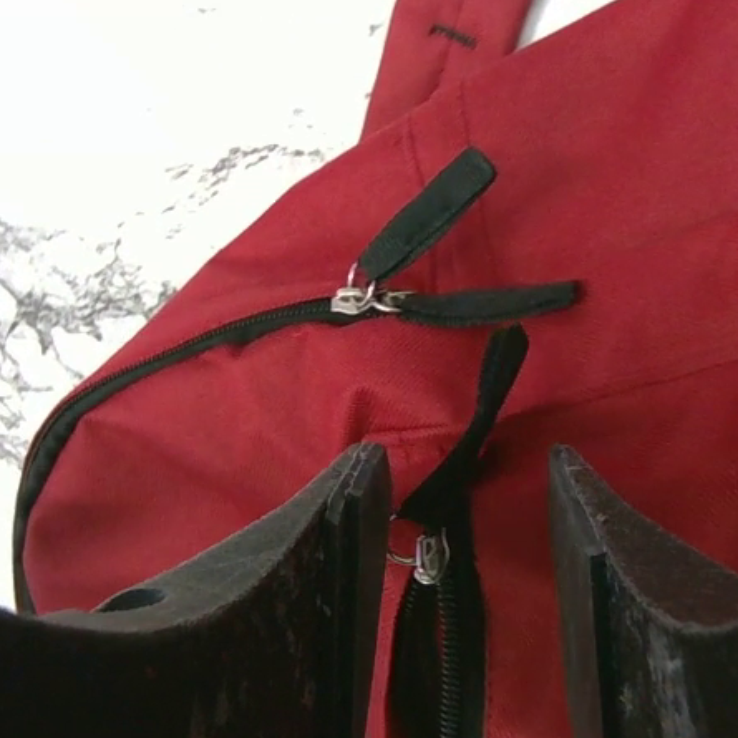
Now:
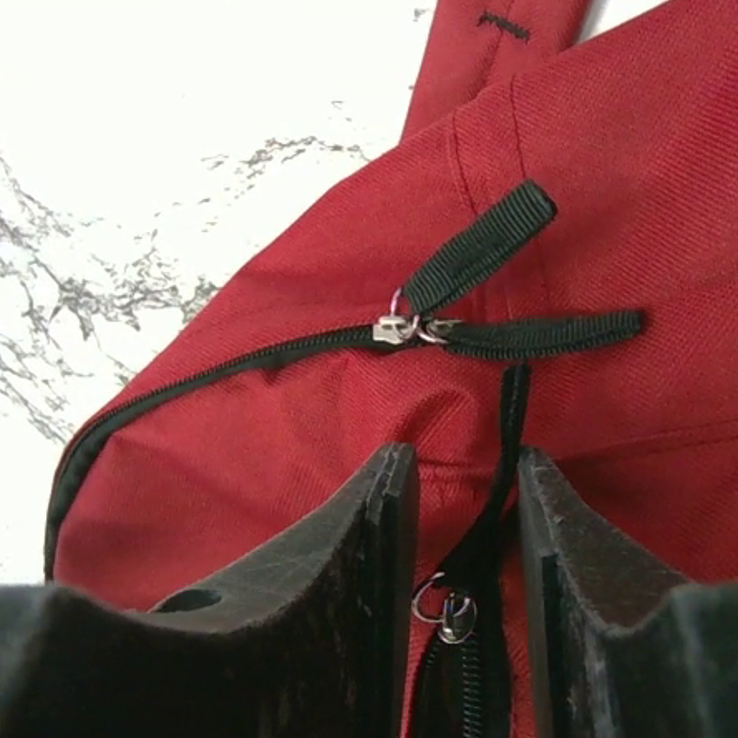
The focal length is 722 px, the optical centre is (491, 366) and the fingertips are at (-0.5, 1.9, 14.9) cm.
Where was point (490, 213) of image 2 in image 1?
[436, 180]
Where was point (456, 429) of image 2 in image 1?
[415, 393]
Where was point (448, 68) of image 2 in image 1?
[402, 76]
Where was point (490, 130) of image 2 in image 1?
[442, 125]
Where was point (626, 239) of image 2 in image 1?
[562, 213]
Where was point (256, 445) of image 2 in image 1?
[221, 419]
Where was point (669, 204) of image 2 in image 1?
[601, 181]
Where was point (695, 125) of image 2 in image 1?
[623, 112]
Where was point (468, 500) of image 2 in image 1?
[435, 457]
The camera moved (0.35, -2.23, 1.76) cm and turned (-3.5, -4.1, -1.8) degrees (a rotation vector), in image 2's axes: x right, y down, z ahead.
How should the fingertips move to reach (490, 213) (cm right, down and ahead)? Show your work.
Same point in image 1: (436, 180)
Lens distortion: small
Without the rotation = (436, 180) rotated by (3.5, 4.1, 1.8) degrees = (494, 132)
Shift in y = 132 - 213 = -81 px
Pixels from centre = 132 - 366 = -234 px
Depth = (focal length * move down - pixels from centre * move ahead) / shift = (722 * (-2.23) - (-234) * 1.76) / (-81) = (-1610.06 - (-411.84)) / (-81) = -1198.22 / (-81) = 14.8 cm
Right of the camera = (x - centre x) * depth / focal length = (490 - 491) * 14.8 / 722 = 0.0 cm
Down from the camera = (y - centre y) * depth / focal length = (213 - 366) * 14.8 / 722 = -3.1 cm
From the fingertips = (right, down, depth) - fingertips = (0.0, -3.1, 14.8) - (-0.5, 1.9, 14.9) = (0.5, -5.0, -0.1) cm
Is that point where the fingertips would close? no
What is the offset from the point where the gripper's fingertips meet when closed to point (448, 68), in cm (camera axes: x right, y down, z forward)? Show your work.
Same point in image 1: (402, 76)
Lens distortion: small
Without the rotation = (402, 76) rotated by (3.5, 4.1, 1.8) degrees = (462, 23)
Shift in y = 23 - 68 = -45 px
Pixels from centre = 23 - 366 = -343 px
Depth = (focal length * move down - pixels from centre * move ahead) / shift = (722 * (-2.23) - (-343) * 1.76) / (-45) = (-1610.06 - (-603.68)) / (-45) = -1006.38 / (-45) = 22.4 cm
Right of the camera = (x - centre x) * depth / focal length = (448 - 491) * 22.4 / 722 = -1.3 cm
Down from the camera = (y - centre y) * depth / focal length = (68 - 366) * 22.4 / 722 = -9.2 cm
From the fingertips = (right, down, depth) - fingertips = (-1.3, -9.2, 22.4) - (-0.5, 1.9, 14.9) = (-0.8, -11.1, 7.5) cm
Is that point where the fingertips would close? no
